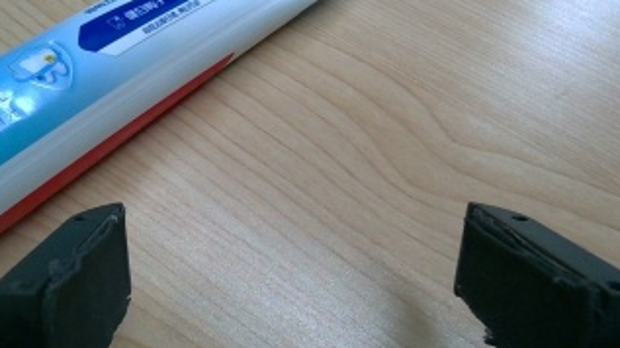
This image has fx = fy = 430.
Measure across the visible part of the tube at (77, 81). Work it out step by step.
True size ≈ 3.8 cm
Edges: (49, 30), (114, 150)
Size in the image = √((114 − 49)² + (150 − 30)²) = 136 px
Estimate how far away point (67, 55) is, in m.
0.116
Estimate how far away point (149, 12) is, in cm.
13.0
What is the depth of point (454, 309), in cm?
11.7
